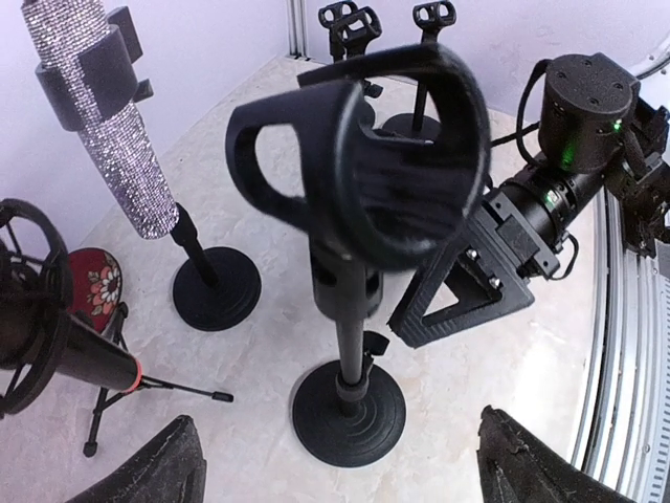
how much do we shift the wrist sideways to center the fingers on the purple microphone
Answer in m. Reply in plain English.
Compared with the fingertips, the purple microphone sits off to the side by 0.120 m left.
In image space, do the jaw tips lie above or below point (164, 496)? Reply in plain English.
The jaw tips appear above point (164, 496) in the photo.
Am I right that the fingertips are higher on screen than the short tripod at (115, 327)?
No.
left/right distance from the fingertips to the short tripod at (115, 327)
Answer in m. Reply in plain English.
To line the gripper up with the short tripod at (115, 327), it needs to move 0.248 m left.
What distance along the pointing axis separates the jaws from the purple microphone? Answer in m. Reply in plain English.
The approach depth from the fingertips to the purple microphone is about 0.100 m.
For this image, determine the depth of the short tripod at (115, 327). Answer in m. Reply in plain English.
The camera depth at the short tripod at (115, 327) is 0.361 m.
